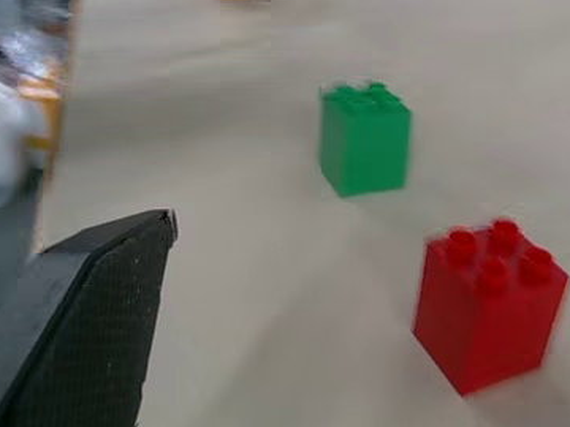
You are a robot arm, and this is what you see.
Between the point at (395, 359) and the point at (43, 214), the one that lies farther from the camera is the point at (43, 214).
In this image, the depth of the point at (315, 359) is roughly 19 centimetres.
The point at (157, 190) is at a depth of 27 centimetres.
